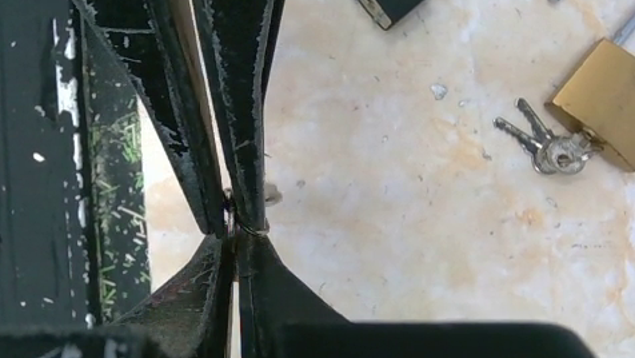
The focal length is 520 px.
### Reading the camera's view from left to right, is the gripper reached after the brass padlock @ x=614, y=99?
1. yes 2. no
2

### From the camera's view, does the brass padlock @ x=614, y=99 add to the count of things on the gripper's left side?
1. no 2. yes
1

